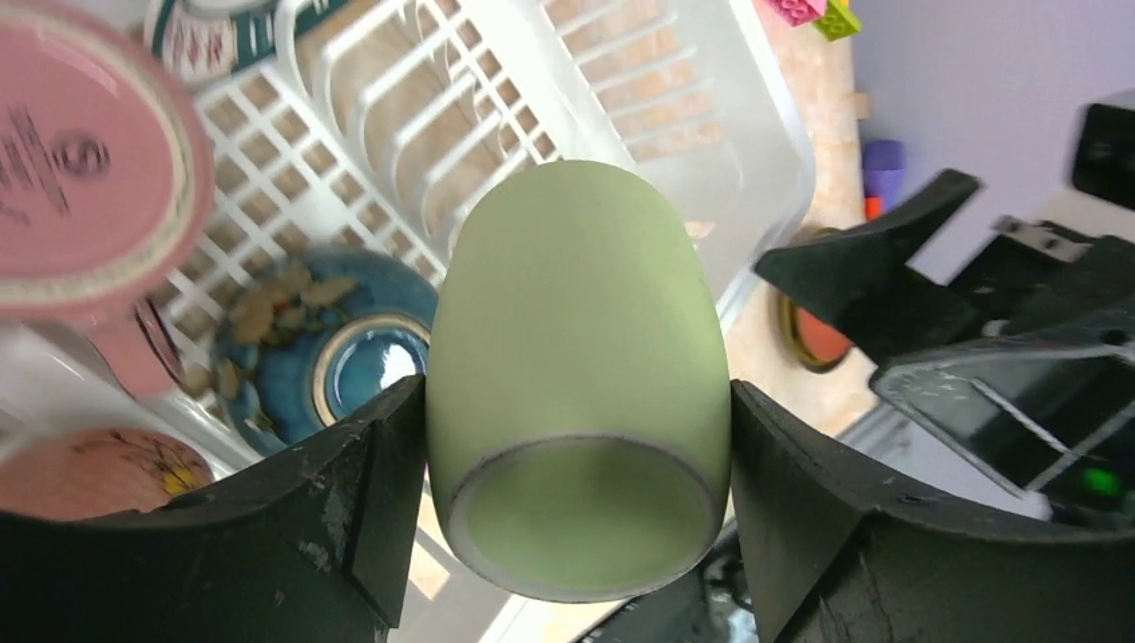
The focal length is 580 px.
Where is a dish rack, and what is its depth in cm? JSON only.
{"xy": [368, 134], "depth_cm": 31.4}
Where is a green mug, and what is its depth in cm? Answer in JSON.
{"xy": [577, 381], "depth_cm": 10.7}
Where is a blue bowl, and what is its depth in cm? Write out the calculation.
Location: (320, 340)
Endpoints: (217, 394), (423, 278)
Apparent size = √((423 - 217)² + (394 - 278)²) = 236 px
Actual size ≈ 10.5 cm
Distance from the camera = focal length · actual size / apparent size = 580 · 10.5 / 236 = 25.8 cm
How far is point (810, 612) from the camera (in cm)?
9.0
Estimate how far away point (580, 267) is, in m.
0.126
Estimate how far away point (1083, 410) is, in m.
0.207
